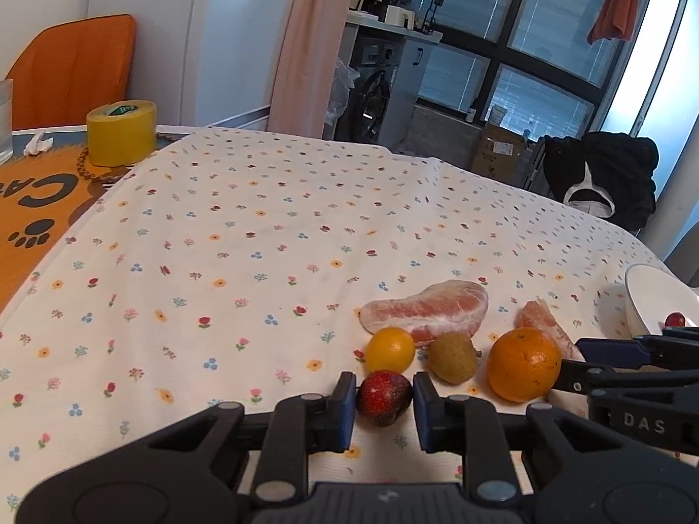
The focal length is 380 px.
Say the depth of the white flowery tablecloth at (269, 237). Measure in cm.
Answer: 25.8 centimeters
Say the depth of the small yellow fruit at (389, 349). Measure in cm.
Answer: 18.8 centimeters
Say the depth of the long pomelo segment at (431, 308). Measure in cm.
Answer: 22.0 centimeters
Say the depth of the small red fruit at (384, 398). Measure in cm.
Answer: 14.5 centimeters
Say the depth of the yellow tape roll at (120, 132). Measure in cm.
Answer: 27.7 centimeters
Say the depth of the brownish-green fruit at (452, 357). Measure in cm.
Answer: 19.3 centimeters
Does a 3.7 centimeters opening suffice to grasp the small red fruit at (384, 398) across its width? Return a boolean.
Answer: true
